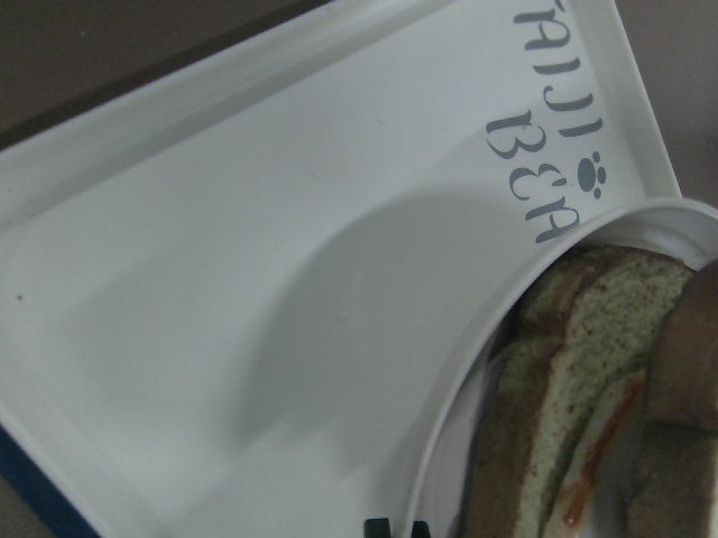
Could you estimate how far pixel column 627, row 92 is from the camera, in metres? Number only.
0.237

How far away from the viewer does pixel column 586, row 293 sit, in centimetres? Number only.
15.1

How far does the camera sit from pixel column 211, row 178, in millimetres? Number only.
152

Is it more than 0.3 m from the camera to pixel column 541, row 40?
No.

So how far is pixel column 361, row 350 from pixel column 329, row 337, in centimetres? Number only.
1.3

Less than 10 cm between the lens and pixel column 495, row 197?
No.

